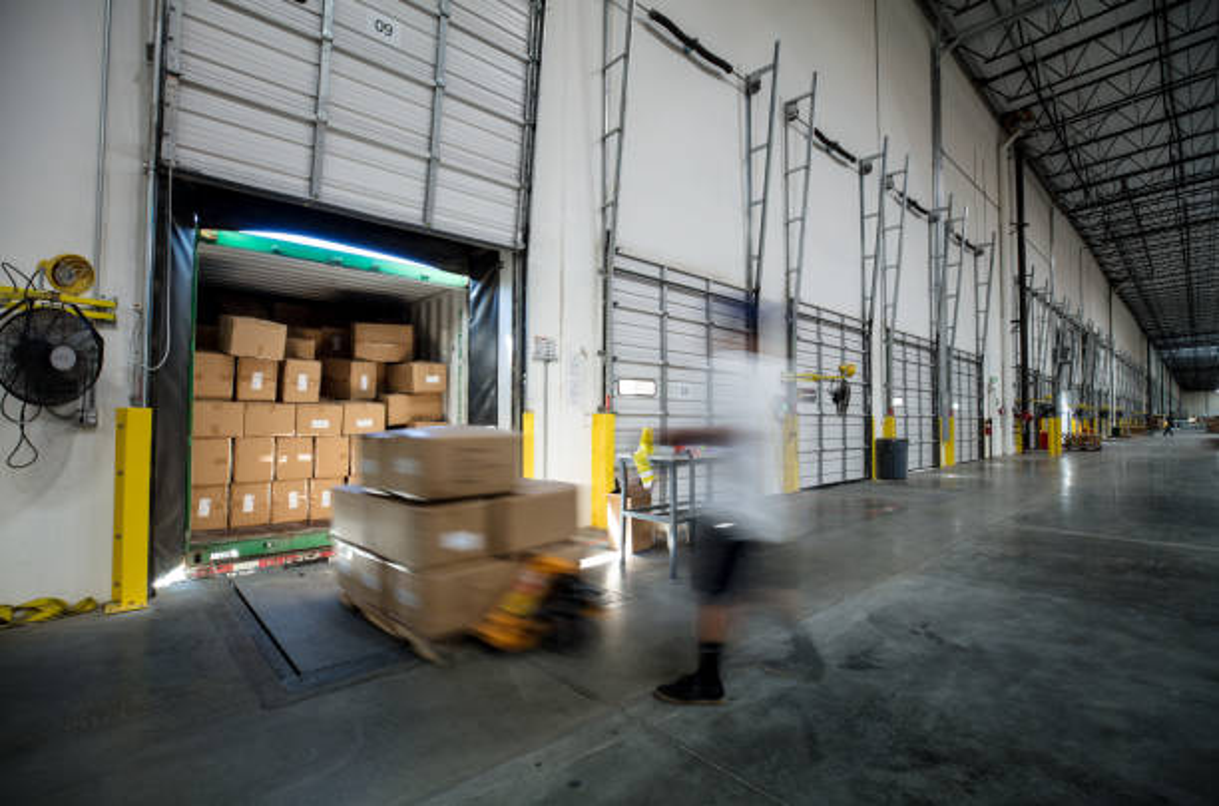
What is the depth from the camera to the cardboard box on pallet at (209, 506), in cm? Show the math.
Edges: (209, 486), (209, 531)
Real size across the view: about 35.4 cm
Apparent size = 531 - 486 = 45 px
Focal length: about 540 px
Distance = focal length * real size / apparent size = 540 * 35.4 / 45 = 424.8 cm
